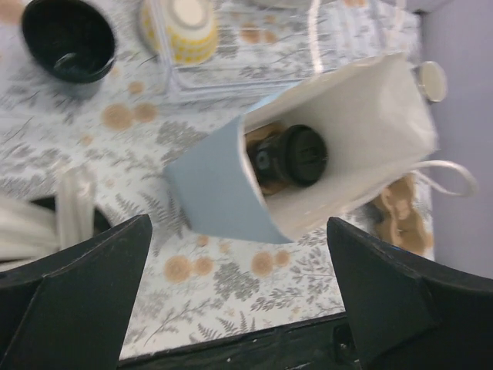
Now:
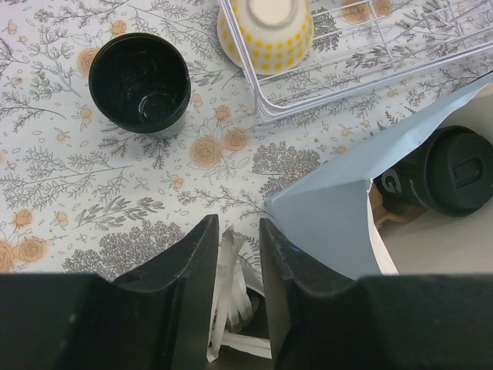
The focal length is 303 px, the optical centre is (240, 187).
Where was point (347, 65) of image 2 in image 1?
[241, 73]
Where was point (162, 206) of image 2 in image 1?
[68, 159]
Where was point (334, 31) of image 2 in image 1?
[234, 45]
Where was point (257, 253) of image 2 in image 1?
[153, 210]
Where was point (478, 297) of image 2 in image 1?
on the gripper
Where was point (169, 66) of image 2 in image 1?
[98, 33]
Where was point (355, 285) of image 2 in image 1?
on the gripper
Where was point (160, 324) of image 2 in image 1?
on the gripper
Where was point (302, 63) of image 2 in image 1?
[207, 63]
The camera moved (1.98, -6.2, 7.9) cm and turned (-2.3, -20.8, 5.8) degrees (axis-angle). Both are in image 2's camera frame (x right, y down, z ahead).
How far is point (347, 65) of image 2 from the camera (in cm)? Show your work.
Same point in image 1: (241, 73)
Lens distortion: small
Corrected for the turn = (241, 73) rotated by (2.3, 20.8, -5.8) degrees = (343, 46)
Parallax in y = 46 - 65 = -19 px
Pixels from centre = 46 - 187 = -141 px
Depth = (focal length * move down - pixels from centre * move ahead) / parallax = (303 * (-6.2) - (-141) * 7.9) / (-19) = (-1878.6 - (-1113.9)) / (-19) = -764.7 / (-19) = 40.2 cm
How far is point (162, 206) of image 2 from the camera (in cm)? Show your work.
Same point in image 1: (68, 159)
Lens distortion: small
Corrected for the turn = (68, 159) rotated by (2.3, 20.8, -5.8) degrees = (191, 161)
Parallax in y = 161 - 206 = -45 px
Pixels from centre = 161 - 187 = -26 px
Depth = (focal length * move down - pixels from centre * move ahead) / parallax = (303 * (-6.2) - (-26) * 7.9) / (-45) = (-1878.6 - (-205.4)) / (-45) = -1673.2 / (-45) = 37.2 cm
